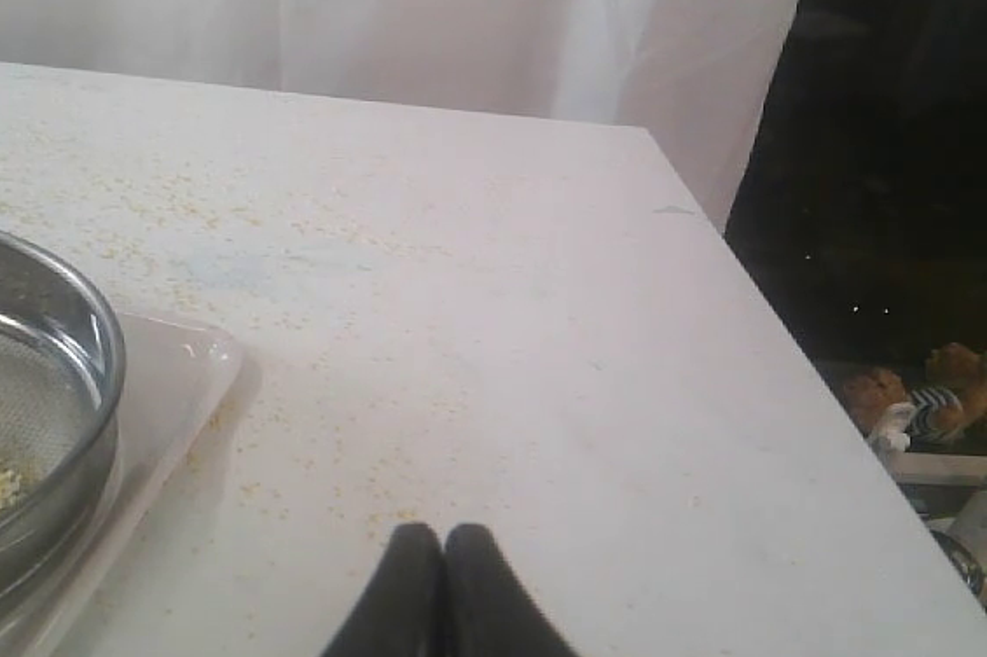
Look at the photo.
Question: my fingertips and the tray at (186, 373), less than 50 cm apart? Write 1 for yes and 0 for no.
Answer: 1

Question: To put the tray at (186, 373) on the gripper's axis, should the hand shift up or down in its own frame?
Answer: down

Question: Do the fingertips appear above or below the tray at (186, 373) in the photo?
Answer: below

